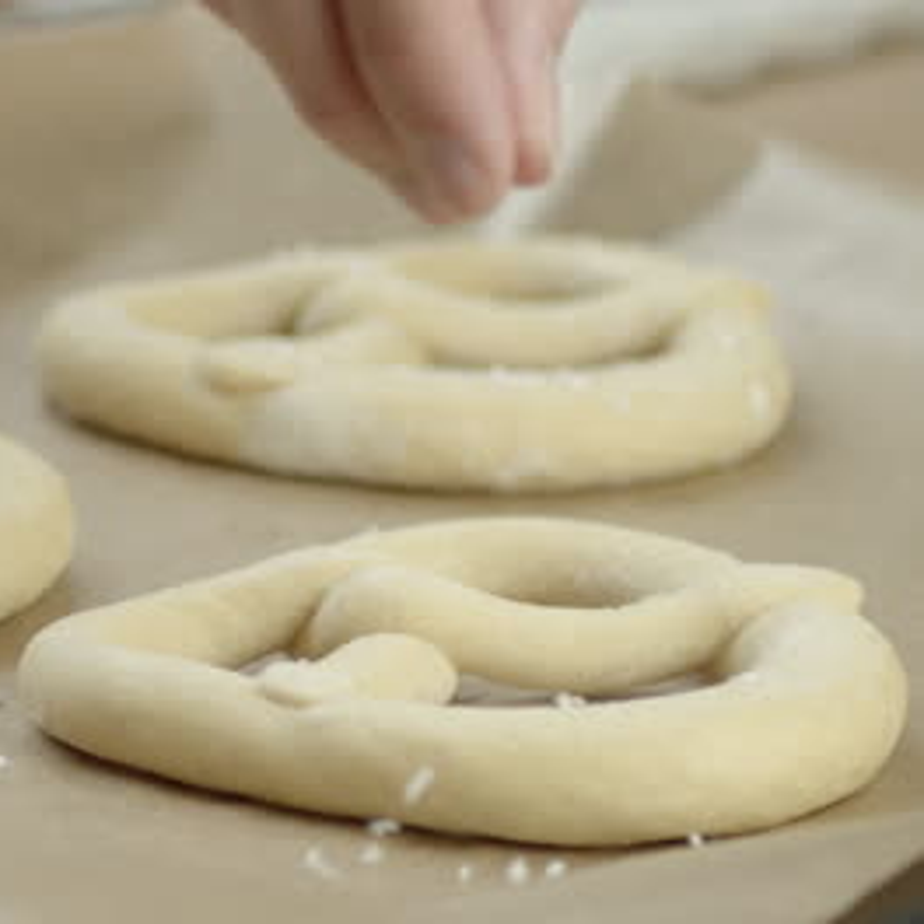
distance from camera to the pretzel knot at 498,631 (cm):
59.7
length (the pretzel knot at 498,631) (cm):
12.5
